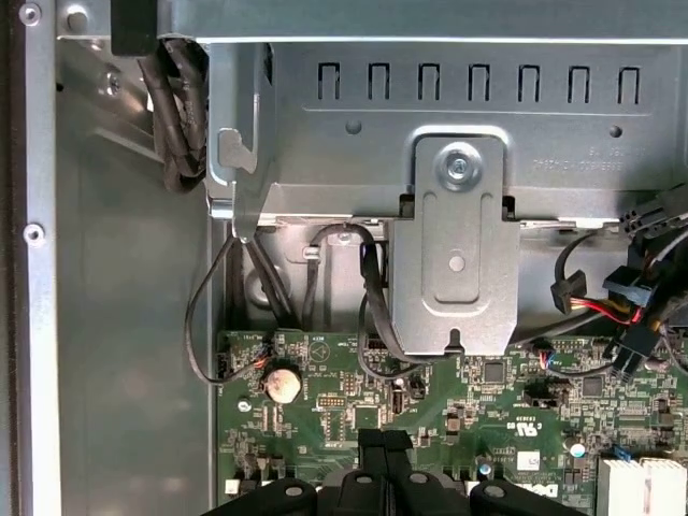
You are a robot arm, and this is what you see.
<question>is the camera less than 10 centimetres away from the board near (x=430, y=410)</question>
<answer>no</answer>
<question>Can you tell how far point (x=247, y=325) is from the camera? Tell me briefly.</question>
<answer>26.5 centimetres or so.</answer>
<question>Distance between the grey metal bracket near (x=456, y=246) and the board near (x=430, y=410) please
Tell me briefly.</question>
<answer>The distance is about 12.7 centimetres.</answer>
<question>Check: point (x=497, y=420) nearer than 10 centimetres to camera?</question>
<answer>no</answer>
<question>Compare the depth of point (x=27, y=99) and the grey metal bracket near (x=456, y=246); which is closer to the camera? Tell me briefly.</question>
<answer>Point (x=27, y=99) is in front.</answer>
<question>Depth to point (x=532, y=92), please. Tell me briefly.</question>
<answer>Approximately 15.9 centimetres.</answer>
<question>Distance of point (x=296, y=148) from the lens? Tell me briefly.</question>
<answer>16.2 centimetres.</answer>
